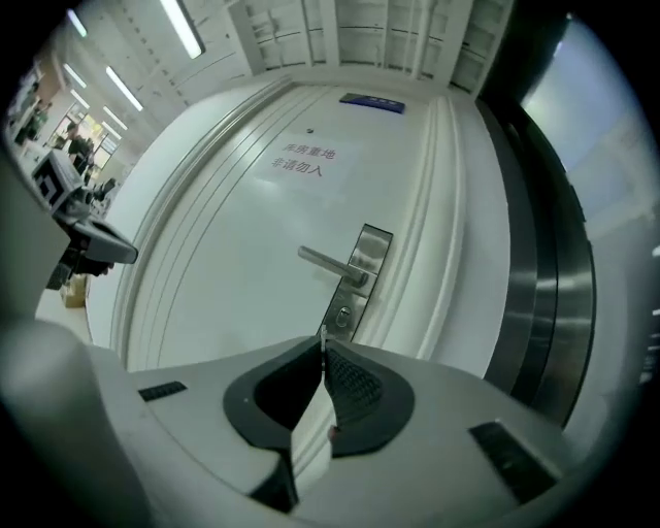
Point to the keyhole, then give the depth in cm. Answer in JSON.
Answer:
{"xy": [341, 316], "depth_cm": 30.0}

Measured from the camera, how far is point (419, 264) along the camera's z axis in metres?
0.279

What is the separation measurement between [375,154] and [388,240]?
297 millimetres

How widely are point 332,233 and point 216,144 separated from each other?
2.303 feet

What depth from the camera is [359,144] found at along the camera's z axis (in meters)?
0.431

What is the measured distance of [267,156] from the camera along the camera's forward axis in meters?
0.456

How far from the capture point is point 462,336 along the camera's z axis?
24.0 centimetres

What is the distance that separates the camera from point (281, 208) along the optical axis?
0.388 m

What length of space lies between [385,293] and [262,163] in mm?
537

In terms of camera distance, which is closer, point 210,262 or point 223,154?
point 210,262

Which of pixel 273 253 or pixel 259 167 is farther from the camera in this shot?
pixel 259 167

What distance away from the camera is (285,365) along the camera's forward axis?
6.2 cm

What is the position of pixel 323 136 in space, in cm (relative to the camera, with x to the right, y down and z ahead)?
(-2.0, -44.0, 45.8)

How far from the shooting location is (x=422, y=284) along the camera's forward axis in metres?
0.265

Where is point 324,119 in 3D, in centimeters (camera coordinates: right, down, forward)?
(-1.9, -57.5, 49.5)

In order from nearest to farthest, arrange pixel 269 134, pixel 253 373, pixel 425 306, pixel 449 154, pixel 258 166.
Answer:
pixel 253 373 → pixel 425 306 → pixel 449 154 → pixel 258 166 → pixel 269 134

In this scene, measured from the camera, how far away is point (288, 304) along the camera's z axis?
322 millimetres

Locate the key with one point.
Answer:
(323,333)

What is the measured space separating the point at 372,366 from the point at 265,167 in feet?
1.858
